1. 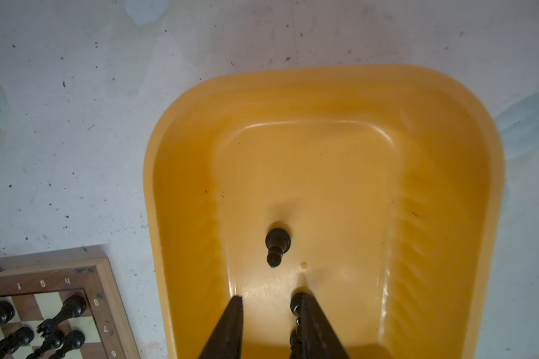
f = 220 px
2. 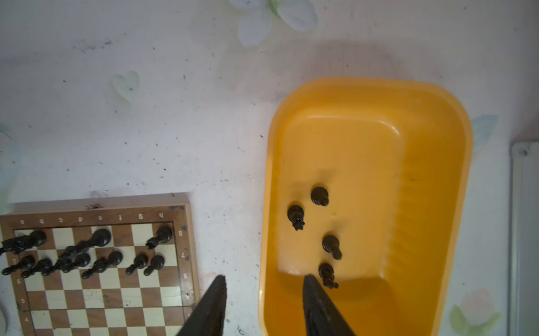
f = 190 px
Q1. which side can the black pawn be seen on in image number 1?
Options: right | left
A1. left

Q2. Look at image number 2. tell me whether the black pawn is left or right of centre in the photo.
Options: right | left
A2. left

